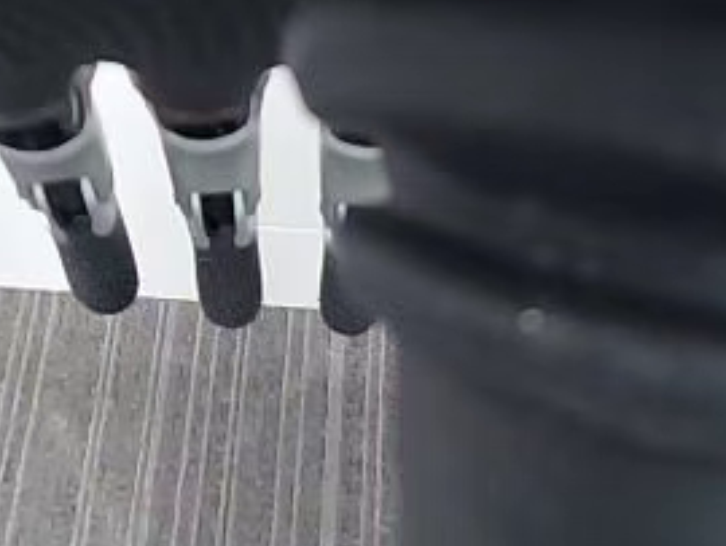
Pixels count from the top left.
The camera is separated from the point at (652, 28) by 7.0 cm.
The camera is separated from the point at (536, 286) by 6.9 cm.
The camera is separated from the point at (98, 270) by 18.1 cm.
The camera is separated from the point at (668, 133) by 6.8 cm.
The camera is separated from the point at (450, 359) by 7.3 cm.
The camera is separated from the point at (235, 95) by 10.7 cm.
